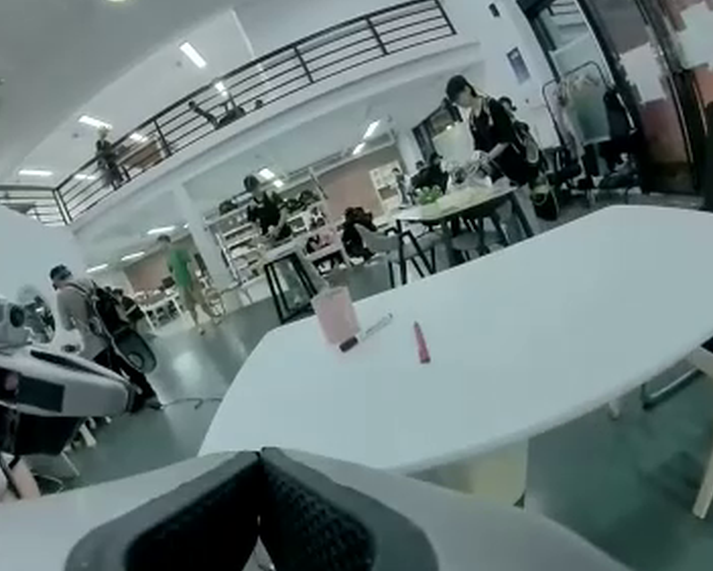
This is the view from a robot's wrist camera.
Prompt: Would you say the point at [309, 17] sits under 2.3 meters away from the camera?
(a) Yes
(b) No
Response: (b) No

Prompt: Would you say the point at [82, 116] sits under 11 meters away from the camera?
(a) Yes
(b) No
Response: (a) Yes

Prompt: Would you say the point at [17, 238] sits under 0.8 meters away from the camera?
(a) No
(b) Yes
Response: (a) No

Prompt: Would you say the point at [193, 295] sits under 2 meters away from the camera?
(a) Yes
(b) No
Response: (b) No

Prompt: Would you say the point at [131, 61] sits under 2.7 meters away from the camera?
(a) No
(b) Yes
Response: (a) No

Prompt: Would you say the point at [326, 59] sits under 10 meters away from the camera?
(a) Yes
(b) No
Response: (a) Yes

